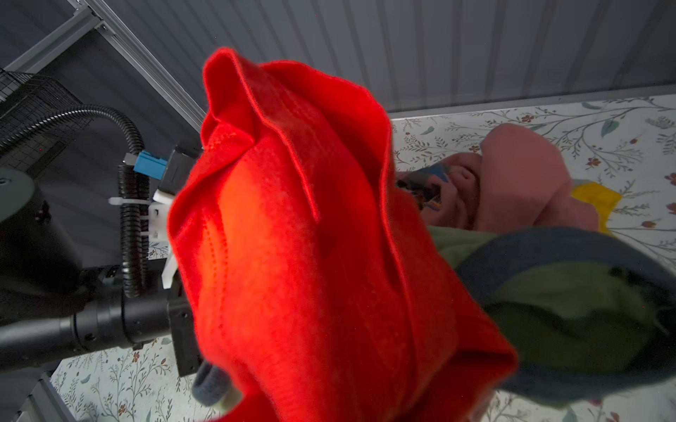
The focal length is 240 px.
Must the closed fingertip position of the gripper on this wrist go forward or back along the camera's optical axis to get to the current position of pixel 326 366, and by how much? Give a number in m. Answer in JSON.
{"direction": "back", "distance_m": 0.040}

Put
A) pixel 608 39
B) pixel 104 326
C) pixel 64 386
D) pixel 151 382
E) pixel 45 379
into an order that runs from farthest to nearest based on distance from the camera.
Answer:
1. pixel 45 379
2. pixel 64 386
3. pixel 151 382
4. pixel 608 39
5. pixel 104 326

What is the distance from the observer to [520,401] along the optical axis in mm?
244

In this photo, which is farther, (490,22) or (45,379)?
(45,379)

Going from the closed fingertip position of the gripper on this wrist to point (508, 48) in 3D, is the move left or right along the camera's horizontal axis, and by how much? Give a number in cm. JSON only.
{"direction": "right", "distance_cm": 29.3}

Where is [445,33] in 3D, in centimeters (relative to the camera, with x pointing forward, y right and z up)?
(39.2, 19.8, 26.7)

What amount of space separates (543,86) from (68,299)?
25.51 inches

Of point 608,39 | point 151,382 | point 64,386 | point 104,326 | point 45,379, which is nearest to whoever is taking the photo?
point 104,326

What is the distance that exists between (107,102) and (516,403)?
0.96 m

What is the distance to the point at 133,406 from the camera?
419 mm

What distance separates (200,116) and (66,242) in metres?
0.77

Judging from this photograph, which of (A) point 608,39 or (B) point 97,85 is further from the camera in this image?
(B) point 97,85

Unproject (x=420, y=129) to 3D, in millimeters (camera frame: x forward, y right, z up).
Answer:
(472, 187, 143)

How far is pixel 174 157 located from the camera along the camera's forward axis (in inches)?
5.86

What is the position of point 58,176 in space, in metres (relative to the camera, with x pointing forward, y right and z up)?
(0.552, -0.624, 0.064)

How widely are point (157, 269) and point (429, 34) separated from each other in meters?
0.49

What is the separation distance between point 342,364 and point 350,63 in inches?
21.14

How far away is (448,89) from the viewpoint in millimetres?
470

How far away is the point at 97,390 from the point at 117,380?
0.05 metres

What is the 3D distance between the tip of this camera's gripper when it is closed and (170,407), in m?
0.47

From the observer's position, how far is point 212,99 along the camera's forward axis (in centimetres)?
7.2

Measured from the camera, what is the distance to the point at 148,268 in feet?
0.58

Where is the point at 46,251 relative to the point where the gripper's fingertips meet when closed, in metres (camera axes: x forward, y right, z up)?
(0.037, -0.154, 0.026)

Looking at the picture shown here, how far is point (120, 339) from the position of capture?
0.534 feet

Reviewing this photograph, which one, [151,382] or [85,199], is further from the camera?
[85,199]

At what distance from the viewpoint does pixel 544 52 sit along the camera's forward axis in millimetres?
372

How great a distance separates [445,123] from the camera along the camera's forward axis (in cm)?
45.3
